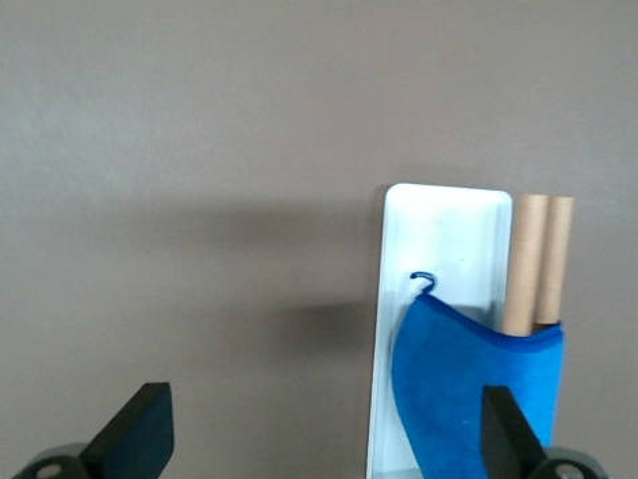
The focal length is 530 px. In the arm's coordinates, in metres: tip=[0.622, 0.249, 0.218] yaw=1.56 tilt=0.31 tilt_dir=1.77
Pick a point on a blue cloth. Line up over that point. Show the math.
Blue cloth: pixel (446, 356)
Spot straight below the gripper: (254, 301)
Gap right in the picture ≈ 0.109 m
Gap up in the picture ≈ -0.029 m
Picture right, in the arm's axes = (cos(yaw), sin(yaw)) = (cos(1.56), sin(1.56)) = (0.011, 1.000)
Picture up, in the arm's axes = (-sin(yaw), cos(yaw)) = (-1.000, 0.011)
Move = gap right · picture right + gap up · picture up = 0.109 · (0.011, 1.000) + (-0.029) · (-1.000, 0.011) = (0.030, 0.109) m
Target = tip + move = (0.622, 0.249) + (0.030, 0.109) = (0.652, 0.358) m
Distance to move = √(0.030² + 0.109²) = 0.113 m
Lined up to begin with (within 0.02 m)? 0.113 ≥ 0.02, so no
